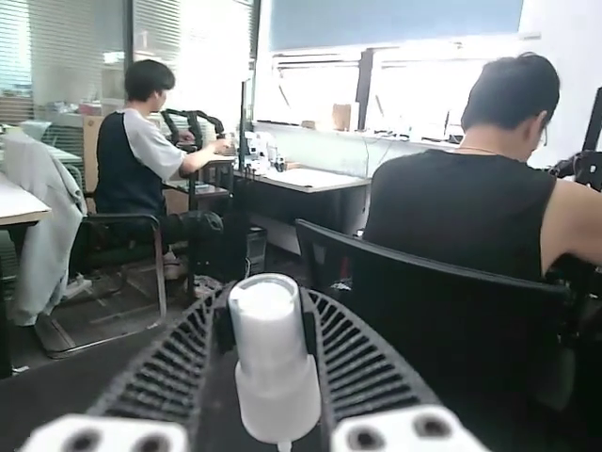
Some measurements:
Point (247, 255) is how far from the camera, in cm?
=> 258.1 cm
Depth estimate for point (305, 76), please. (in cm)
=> 301.5 cm
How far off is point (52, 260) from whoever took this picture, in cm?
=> 157.9 cm
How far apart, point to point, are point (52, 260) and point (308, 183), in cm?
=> 133.6 cm
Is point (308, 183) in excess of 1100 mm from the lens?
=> yes
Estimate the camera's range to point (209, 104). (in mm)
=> 3206 mm
